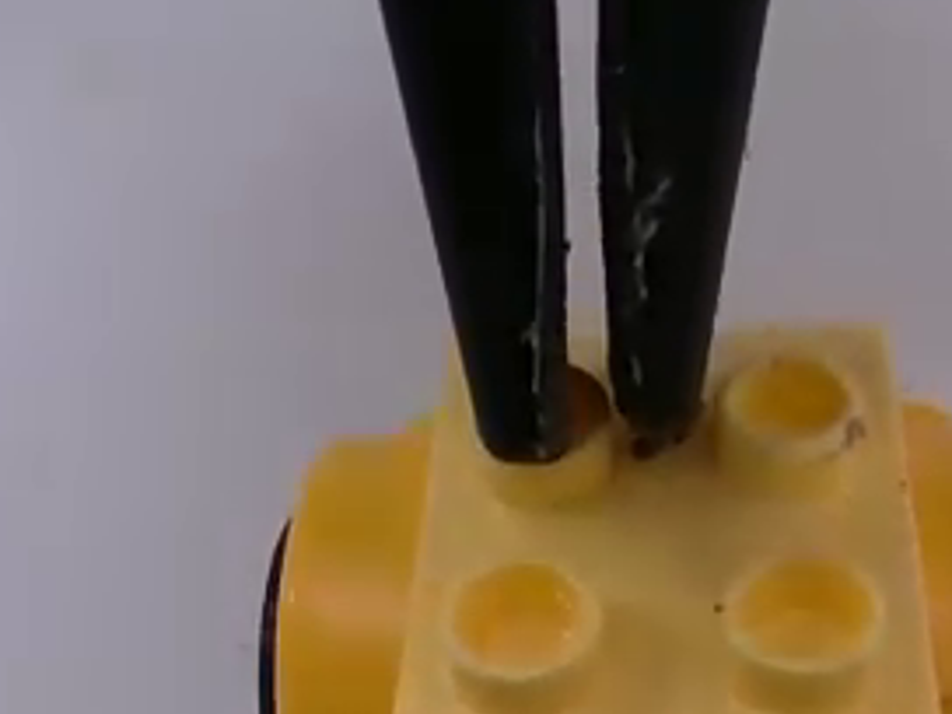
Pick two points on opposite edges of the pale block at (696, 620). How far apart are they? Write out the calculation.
True size ≈ 3.2 cm
Endpoints: (406, 629), (924, 613)
Size in pixels = √((924 - 406)² + (629 - 613)²) = 518 px
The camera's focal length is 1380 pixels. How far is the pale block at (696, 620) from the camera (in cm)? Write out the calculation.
Depth = focal length × true size / size in pixels = 1380 × 3.2 / 518 = 8.5 cm
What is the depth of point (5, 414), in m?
0.15
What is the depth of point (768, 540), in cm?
8.7
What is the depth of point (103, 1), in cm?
20.6
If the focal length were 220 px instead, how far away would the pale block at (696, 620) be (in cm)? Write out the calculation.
Depth = focal length × true size / size in pixels = 220 × 3.2 / 518 = 1.4 cm
